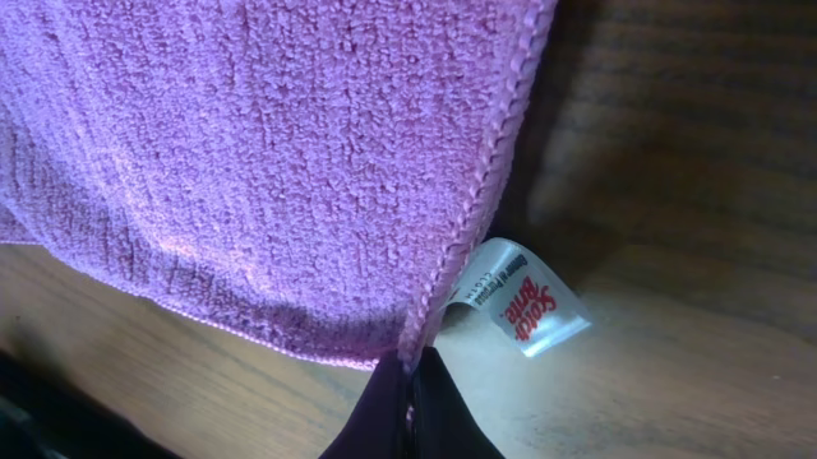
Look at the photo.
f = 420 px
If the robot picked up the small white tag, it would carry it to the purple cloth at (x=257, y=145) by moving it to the left in the frame.
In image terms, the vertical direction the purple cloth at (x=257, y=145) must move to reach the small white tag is down.
